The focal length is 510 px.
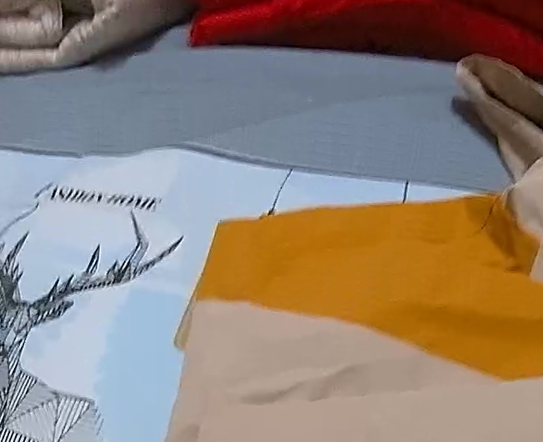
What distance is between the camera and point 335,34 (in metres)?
0.624

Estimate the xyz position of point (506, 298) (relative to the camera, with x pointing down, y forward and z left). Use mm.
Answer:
(41, 262, -131)

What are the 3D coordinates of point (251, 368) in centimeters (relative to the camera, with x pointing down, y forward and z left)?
(7.3, 25.3, 1.2)

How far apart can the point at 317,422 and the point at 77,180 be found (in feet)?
1.057

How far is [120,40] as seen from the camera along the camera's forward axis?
66.1 centimetres

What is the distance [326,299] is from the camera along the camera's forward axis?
0.288 metres

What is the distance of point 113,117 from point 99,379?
1.056 ft

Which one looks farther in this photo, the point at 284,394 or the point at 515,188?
the point at 515,188

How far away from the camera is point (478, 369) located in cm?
24.1

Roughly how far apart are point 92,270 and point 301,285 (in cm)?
15.7

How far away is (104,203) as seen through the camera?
0.410m

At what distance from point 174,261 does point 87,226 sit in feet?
0.303

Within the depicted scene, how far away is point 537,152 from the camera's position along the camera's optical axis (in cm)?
38.6

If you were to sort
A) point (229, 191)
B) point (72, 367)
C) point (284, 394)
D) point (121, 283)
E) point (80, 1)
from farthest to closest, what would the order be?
1. point (80, 1)
2. point (229, 191)
3. point (121, 283)
4. point (72, 367)
5. point (284, 394)

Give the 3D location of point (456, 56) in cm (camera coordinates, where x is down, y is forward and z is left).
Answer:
(-21.9, 60.5, -22.0)

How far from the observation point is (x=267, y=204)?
15.49 inches

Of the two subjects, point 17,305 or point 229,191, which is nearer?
point 17,305

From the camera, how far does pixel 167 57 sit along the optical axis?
2.086 feet

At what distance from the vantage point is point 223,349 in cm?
26.5

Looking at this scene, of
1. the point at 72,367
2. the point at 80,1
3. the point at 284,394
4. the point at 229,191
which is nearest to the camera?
the point at 284,394

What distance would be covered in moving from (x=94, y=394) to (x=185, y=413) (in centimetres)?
7.7

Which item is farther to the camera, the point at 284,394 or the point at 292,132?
the point at 292,132

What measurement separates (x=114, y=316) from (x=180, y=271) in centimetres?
5.4
